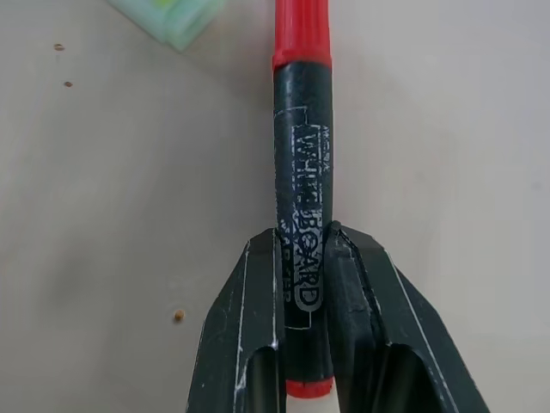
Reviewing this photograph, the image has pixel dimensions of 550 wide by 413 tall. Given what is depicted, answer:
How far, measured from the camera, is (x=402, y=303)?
6.3cm

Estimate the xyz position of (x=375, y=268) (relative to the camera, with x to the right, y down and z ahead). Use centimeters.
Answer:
(2.2, 1.4, 7.2)

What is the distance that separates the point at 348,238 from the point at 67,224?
0.078 m

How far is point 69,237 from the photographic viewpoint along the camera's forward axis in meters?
0.095

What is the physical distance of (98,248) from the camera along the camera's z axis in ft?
0.315

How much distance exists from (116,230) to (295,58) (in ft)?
0.226

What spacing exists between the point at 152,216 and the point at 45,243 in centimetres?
2.9

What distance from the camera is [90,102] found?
0.335 ft

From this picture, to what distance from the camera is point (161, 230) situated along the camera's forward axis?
10.0 cm

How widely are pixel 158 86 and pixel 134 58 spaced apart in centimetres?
1.2

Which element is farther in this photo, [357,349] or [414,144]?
[414,144]

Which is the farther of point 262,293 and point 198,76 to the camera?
point 198,76

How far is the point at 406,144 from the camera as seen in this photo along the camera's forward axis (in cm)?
11.8

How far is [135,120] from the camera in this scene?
0.104 meters

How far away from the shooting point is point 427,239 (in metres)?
0.116

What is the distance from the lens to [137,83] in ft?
0.346

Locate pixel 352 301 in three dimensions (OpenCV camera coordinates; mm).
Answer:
(16, 19, 66)

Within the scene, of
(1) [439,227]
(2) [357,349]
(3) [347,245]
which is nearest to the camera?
(2) [357,349]

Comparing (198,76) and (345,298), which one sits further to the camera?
(198,76)

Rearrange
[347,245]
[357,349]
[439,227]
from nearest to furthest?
[357,349] < [347,245] < [439,227]

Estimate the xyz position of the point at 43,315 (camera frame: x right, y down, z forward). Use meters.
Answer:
(-0.061, 0.030, 0.091)

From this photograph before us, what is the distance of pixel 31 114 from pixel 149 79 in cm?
3.5

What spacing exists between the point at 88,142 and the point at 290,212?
0.063 metres
